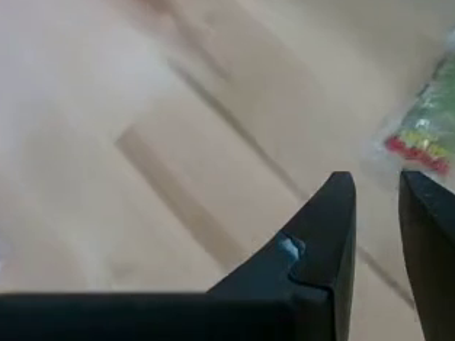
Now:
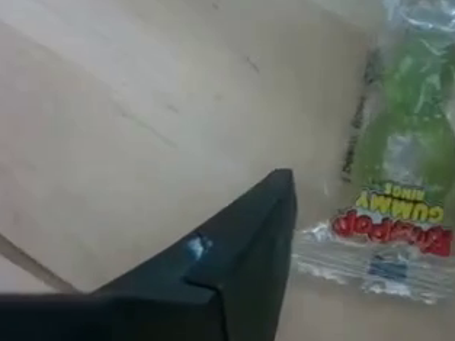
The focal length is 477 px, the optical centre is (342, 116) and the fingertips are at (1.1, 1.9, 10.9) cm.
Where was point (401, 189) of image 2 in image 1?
[427, 133]
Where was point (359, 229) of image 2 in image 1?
[397, 147]
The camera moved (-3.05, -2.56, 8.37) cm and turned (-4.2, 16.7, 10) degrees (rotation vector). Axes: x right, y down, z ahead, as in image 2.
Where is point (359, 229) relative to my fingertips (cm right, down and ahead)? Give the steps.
Same point in image 1: (397, 147)
Lens distortion: small
Corrected for the turn = (397, 147) rotated by (4.2, -16.7, -10) degrees = (259, 114)
Shift in y = 114 - 229 = -115 px
Pixels from centre = 114 - 116 = -2 px
Depth = (focal length × move down - pixels from centre × move ahead) / shift = (477 × (-2.56) - (-2) × 8.37) / (-115) = (-1221.12 - (-16.74)) / (-115) = -1204.38 / (-115) = 10.5 cm
Right of the camera = (x - centre x) × depth / focal length = (359 - 342) × 10.5 / 477 = 0.4 cm
Down from the camera = (y - centre y) × depth / focal length = (229 - 116) × 10.5 / 477 = 2.5 cm
From the fingertips = (right, down, depth) - fingertips = (0.4, 2.5, 10.5) - (1.1, 1.9, 10.9) = (-0.7, 0.6, -0.4) cm
Would the fingertips close on that exact spot? yes
